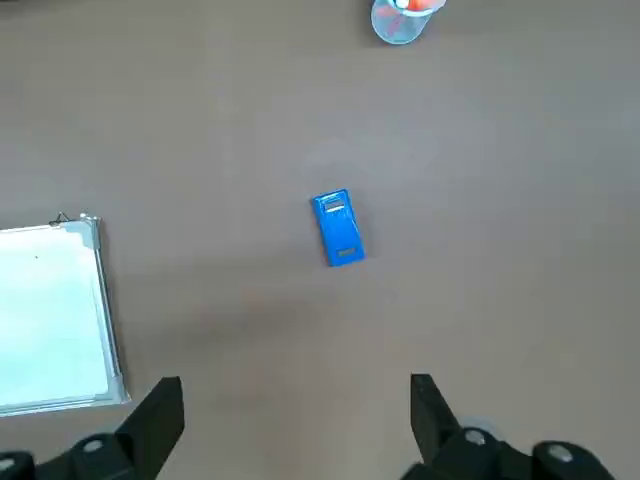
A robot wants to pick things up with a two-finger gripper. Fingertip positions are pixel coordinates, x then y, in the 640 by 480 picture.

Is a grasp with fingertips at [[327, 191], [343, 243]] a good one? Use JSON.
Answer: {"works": false, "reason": "finger_hits_object"}

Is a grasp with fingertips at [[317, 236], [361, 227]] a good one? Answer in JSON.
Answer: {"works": true}

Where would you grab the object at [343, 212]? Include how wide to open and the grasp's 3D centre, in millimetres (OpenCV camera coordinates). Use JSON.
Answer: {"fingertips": [[315, 234], [361, 221]], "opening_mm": 73, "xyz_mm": [26, -21, 593]}

